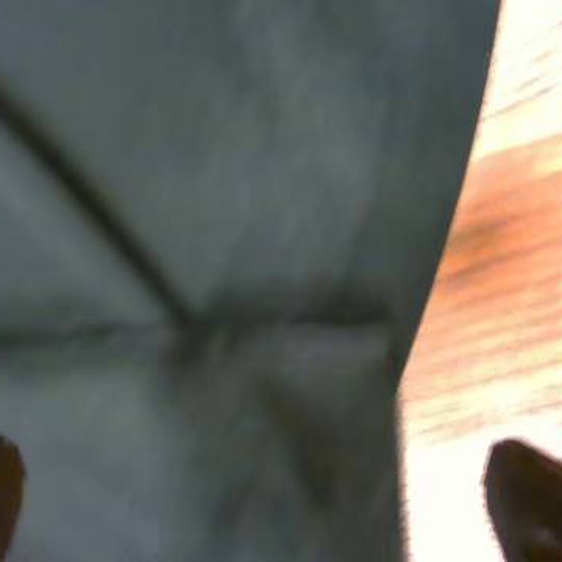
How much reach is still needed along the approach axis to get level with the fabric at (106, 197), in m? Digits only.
0.091
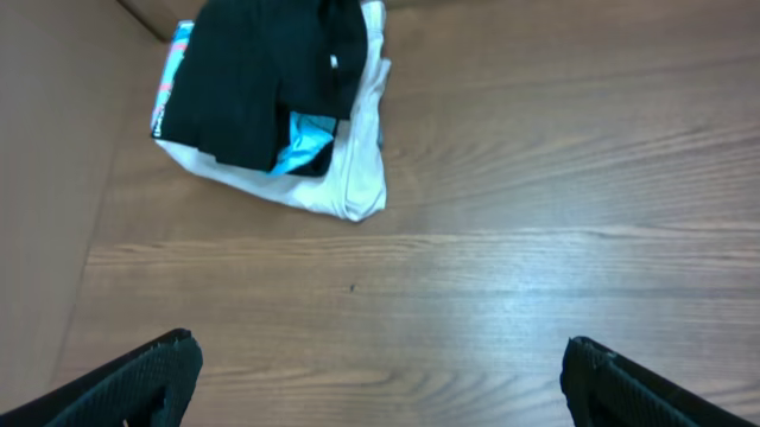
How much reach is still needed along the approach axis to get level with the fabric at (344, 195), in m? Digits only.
0.371
